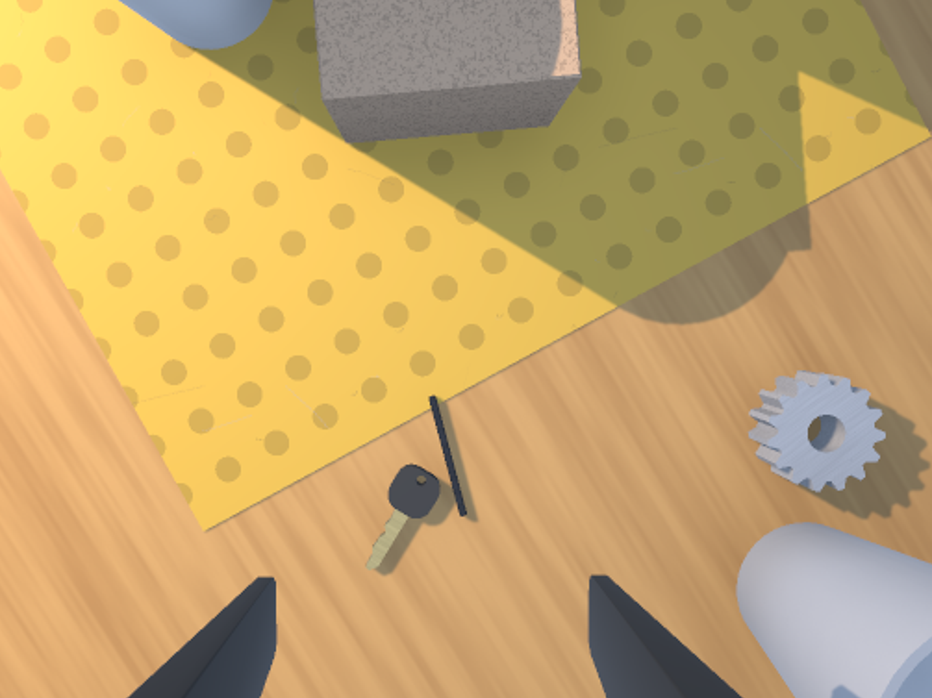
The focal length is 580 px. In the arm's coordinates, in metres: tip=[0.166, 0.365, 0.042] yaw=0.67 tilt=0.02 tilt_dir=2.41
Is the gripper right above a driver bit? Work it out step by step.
Driver bit: pixel (447, 456)
Going straight down, the gripper lands at: (432, 471)
Error right in the image ≈ 0.006 m
Error up in the image ≈ 0.008 m
Image right, in the arm's axes = (cos(yaw), sin(yaw)) = (cos(0.67), sin(0.67)) = (0.784, 0.621)
Image up, in the arm's axes = (-sin(yaw), cos(yaw)) = (-0.621, 0.784)
Move = error right * image right + error up * image up = 0.006 * (0.784, 0.621) + 0.008 * (-0.621, 0.784) = (0.000, 0.010) m
Goal = tip + move = (0.166, 0.365) + (0.000, 0.010) = (0.166, 0.375) m
Length of the move = sqrt(0.000^2 + 0.010^2) = 0.010 m
Lined up (within 0.02 m)? 0.010 < 0.02, so yes
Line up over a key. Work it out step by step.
Key: pixel (404, 504)
Going straight down, the gripper lands at: (432, 471)
Error right in the image ≈ -0.011 m
Error up in the image ≈ -0.012 m
Image right, in the arm's axes = (cos(yaw), sin(yaw)) = (cos(0.67), sin(0.67)) = (0.784, 0.621)
Image up, in the arm's axes = (-sin(yaw), cos(yaw)) = (-0.621, 0.784)
Move = error right * image right + error up * image up = -0.011 * (0.784, 0.621) + (-0.012) * (-0.621, 0.784) = (-0.001, -0.016) m
Goal = tip + move = (0.166, 0.365) + (-0.001, -0.016) = (0.165, 0.349) m
Length of the move = sqrt((-0.001)^2 + (-0.016)^2) = 0.016 m
Lined up already (within 0.02 m)? 0.016 < 0.02, so yes
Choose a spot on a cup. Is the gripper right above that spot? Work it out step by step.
Cup: pixel (871, 637)
Going straight down, the gripper lands at: (432, 471)
Error right in the image ≈ 0.120 m
Error up in the image ≈ -0.024 m
Image right, in the arm's axes = (cos(yaw), sin(yaw)) = (cos(0.67), sin(0.67)) = (0.784, 0.621)
Image up, in the arm's axes = (-sin(yaw), cos(yaw)) = (-0.621, 0.784)
Move = error right * image right + error up * image up = 0.120 * (0.784, 0.621) + (-0.024) * (-0.621, 0.784) = (0.109, 0.056) m
Goal = tip + move = (0.166, 0.365) + (0.109, 0.056) = (0.275, 0.421) m
Length of the move = sqrt(0.109^2 + 0.056^2) = 0.123 m
Lined up (within 0.02 m)? 0.123 >= 0.02, so no
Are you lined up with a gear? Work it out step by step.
Gear: pixel (834, 436)
Going straight down, the gripper lands at: (432, 471)
Error right in the image ≈ 0.154 m
Error up in the image ≈ 0.016 m
Image right, in the arm's axes = (cos(yaw), sin(yaw)) = (cos(0.67), sin(0.67)) = (0.784, 0.621)
Image up, in the arm's axes = (-sin(yaw), cos(yaw)) = (-0.621, 0.784)
Move = error right * image right + error up * image up = 0.154 * (0.784, 0.621) + 0.016 * (-0.621, 0.784) = (0.111, 0.108) m
Goal = tip + move = (0.166, 0.365) + (0.111, 0.108) = (0.277, 0.473) m
Length of the move = sqrt(0.111^2 + 0.108^2) = 0.155 m
Lined up (within 0.02 m)? 0.155 >= 0.02, so no
